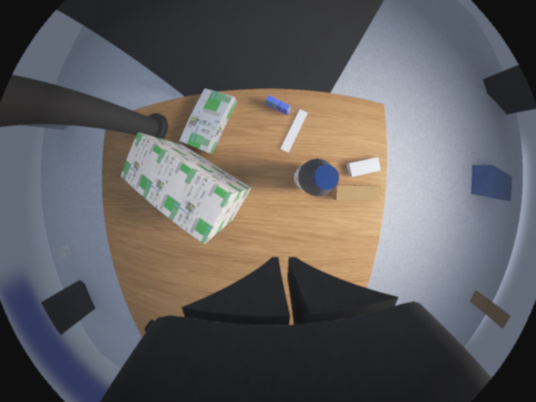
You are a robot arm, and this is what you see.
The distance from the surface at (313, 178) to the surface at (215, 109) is 271 mm.
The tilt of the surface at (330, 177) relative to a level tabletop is 0°.
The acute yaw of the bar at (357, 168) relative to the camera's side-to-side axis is 14°.
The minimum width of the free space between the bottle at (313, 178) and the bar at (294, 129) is 38 mm.
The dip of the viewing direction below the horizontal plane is 82°.
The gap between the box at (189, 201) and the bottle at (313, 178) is 93 mm.
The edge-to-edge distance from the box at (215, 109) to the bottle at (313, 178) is 186 mm.
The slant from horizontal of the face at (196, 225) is 0°.
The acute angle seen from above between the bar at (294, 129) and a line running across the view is 65°.
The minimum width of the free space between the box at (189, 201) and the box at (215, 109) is 9 mm.
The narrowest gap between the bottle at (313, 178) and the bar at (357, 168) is 69 mm.
